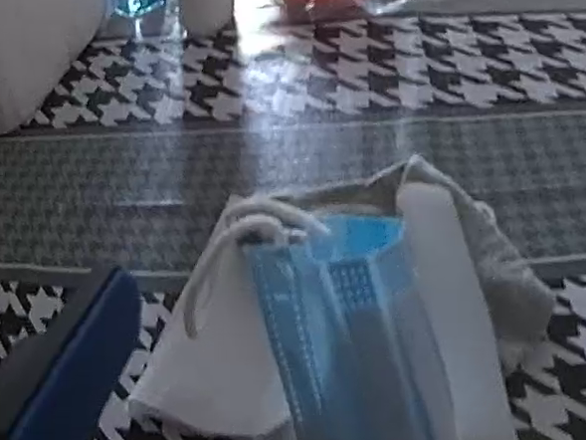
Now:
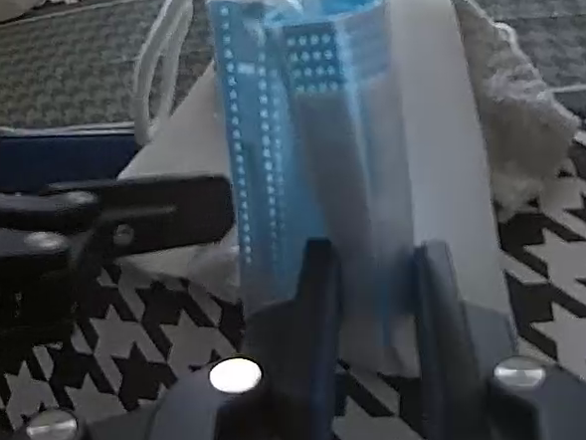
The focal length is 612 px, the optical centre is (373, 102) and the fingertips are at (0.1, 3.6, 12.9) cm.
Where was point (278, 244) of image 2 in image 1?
[323, 418]
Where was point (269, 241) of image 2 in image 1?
[315, 417]
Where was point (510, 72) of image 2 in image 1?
[499, 254]
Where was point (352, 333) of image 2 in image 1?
out of view
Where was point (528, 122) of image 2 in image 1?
[518, 298]
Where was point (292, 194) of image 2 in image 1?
[333, 383]
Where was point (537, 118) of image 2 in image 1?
[525, 295]
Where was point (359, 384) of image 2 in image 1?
out of view
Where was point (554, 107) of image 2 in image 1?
[536, 284]
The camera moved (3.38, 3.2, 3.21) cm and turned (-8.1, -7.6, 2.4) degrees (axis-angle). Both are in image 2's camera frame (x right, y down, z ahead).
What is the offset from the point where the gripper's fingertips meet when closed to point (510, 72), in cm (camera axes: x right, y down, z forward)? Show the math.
Match in image 1: (499, 254)
Lens distortion: too large to triangulate
Depth ≈ 17.4 cm
Right of the camera = (x - centre x) × depth / focal length = (510 - 373) × 17.4 / 612 = 3.9 cm
Down from the camera = (y - centre y) × depth / focal length = (72 - 102) × 17.4 / 612 = -0.9 cm
Offset = (right, down, depth) - fingertips = (3.9, -0.9, 17.4) - (0.1, 3.6, 12.9) = (3.8, -4.5, 4.5) cm
Between the fingers? no
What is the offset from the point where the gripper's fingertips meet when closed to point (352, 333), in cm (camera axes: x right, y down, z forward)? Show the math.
Match in image 1: out of view, so can't triangulate
Depth ≈ 11.4 cm
Right of the camera ≈ -0.4 cm
Down from the camera ≈ 4.5 cm
Offset = (right, down, depth) - fingertips = (-0.4, 4.5, 11.4) - (0.1, 3.6, 12.9) = (-0.5, 0.9, -1.5) cm
Between the fingers? yes
